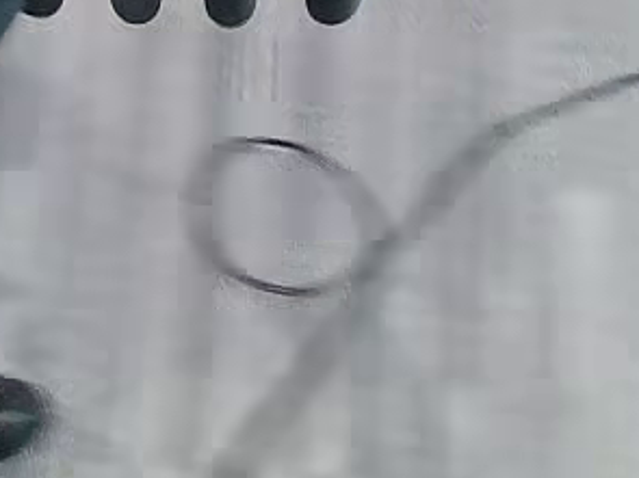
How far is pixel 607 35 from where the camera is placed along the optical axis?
0.61 meters

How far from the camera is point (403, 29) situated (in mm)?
576

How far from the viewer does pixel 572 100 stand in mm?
603

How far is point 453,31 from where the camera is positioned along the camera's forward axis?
0.58 meters
